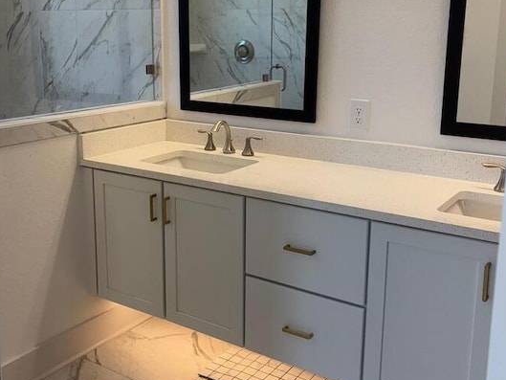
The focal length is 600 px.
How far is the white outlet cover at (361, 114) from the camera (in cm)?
232.8
